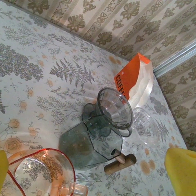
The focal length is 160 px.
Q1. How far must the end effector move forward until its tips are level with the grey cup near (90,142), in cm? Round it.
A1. 13 cm.

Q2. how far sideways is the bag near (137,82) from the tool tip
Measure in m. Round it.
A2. Right: 0.16 m.

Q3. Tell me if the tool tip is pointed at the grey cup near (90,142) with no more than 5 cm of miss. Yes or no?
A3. No.

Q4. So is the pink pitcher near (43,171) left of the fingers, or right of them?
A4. Left.

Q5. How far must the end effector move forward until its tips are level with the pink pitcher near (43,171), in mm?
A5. 126 mm.

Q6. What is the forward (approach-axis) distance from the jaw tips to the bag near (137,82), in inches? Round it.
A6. 15 in.

